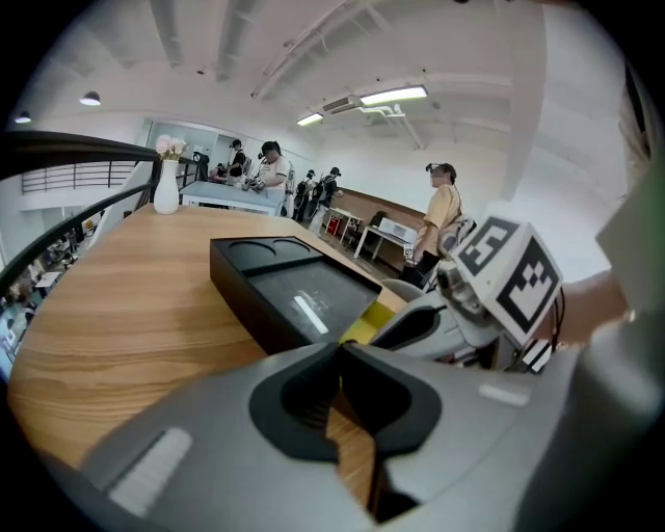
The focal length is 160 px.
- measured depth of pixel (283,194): 1.97 meters
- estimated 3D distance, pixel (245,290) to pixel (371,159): 4.52 meters
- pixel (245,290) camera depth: 0.17 meters
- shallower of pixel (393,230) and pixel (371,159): pixel (393,230)
